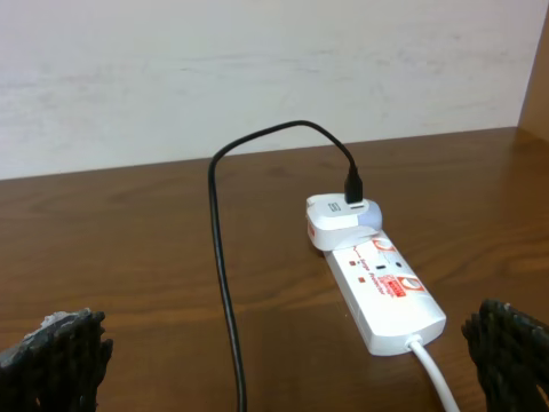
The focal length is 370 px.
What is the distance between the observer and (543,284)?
341 millimetres

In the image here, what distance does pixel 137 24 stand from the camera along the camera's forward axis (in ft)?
1.672

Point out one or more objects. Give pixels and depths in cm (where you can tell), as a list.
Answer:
- cable (222, 263)
- strip (386, 290): 30.6 cm

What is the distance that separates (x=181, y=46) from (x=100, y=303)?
373mm

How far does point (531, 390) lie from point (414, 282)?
24.8 cm

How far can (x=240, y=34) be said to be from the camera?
538 millimetres

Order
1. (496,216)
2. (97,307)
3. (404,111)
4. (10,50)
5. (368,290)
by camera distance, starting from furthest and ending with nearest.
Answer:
(404,111) → (10,50) → (496,216) → (97,307) → (368,290)

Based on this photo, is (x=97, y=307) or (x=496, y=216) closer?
(x=97, y=307)

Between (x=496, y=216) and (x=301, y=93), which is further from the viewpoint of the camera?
(x=301, y=93)

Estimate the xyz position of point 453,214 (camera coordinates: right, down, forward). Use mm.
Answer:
(217, 10, 447)

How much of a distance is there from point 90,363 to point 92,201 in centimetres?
47.0

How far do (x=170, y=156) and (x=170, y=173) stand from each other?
0.047m

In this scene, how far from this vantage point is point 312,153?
61.5 centimetres

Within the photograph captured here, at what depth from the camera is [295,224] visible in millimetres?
440

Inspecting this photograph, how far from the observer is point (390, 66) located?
23.54 inches

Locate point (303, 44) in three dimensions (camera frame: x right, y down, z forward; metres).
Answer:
(0.044, -0.245, 0.559)

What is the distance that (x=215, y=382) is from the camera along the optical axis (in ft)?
0.884

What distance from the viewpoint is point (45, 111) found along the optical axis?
54.5 cm
